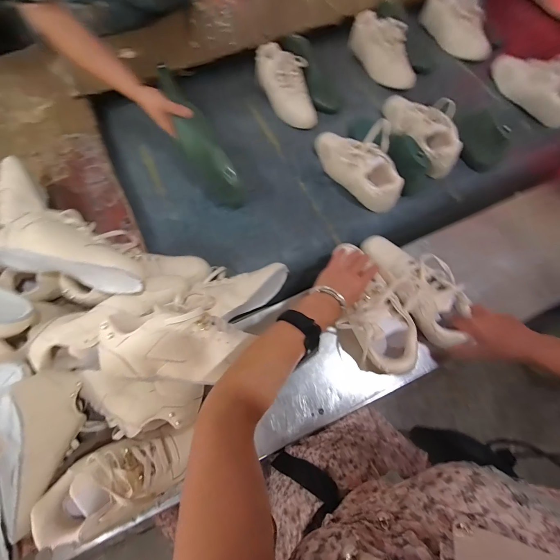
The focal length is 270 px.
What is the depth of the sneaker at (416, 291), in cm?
54.5
